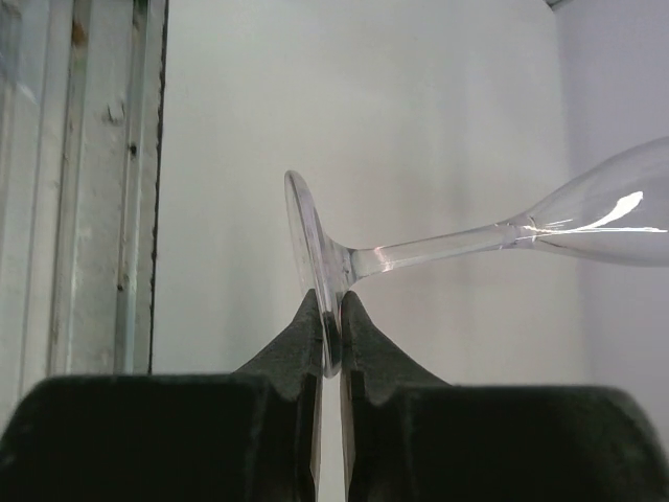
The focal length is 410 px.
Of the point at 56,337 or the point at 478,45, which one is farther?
the point at 478,45

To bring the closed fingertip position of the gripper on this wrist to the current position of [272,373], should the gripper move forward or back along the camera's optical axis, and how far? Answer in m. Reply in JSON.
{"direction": "back", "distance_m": 0.073}

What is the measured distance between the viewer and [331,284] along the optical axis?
13.3 cm

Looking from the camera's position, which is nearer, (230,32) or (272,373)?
(272,373)

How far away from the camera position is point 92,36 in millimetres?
229

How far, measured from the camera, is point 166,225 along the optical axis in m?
0.248

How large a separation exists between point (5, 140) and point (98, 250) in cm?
6.7

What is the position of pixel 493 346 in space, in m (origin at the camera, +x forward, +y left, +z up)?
(0.499, -0.192, -0.118)

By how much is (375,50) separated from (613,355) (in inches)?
25.08

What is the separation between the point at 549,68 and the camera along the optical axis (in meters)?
0.716

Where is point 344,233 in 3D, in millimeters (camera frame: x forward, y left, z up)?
(347, -5, 14)

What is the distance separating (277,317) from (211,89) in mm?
164

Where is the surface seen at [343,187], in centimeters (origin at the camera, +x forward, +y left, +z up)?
(35.1, -0.5, 5.4)

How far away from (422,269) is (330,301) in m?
0.299

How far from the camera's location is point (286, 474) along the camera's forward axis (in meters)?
0.044

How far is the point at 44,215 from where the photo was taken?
20.7cm

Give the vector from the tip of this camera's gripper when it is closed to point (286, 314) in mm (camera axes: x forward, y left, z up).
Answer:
(152, 36, -30)

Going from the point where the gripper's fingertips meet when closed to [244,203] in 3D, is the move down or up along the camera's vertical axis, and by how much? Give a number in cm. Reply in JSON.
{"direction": "up", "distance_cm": 5.0}

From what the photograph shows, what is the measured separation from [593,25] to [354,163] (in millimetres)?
678

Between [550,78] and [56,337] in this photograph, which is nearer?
[56,337]

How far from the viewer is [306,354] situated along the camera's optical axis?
88 millimetres

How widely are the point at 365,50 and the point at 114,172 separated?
0.855ft

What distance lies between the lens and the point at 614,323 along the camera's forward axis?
68.6 centimetres

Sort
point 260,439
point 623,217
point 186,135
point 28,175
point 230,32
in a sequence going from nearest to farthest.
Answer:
point 260,439 → point 623,217 → point 28,175 → point 186,135 → point 230,32

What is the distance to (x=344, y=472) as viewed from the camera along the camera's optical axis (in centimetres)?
6.8

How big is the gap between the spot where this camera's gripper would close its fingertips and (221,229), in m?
0.148

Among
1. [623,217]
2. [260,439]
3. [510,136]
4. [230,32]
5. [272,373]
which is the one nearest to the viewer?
[260,439]
